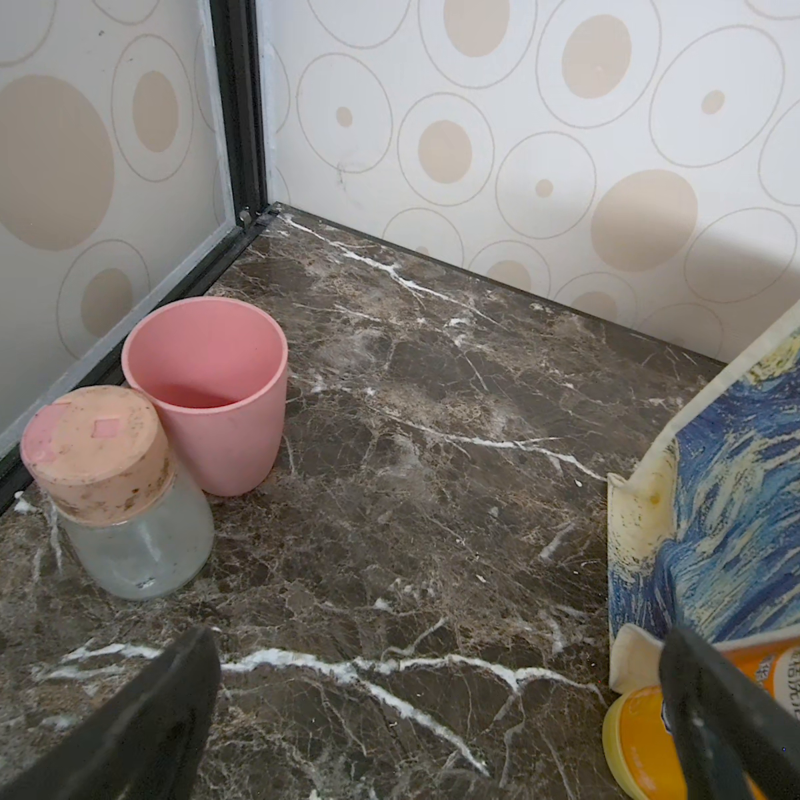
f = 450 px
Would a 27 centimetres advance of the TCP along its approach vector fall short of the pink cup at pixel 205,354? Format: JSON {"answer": false}
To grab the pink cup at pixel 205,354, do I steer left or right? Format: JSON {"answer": "left"}
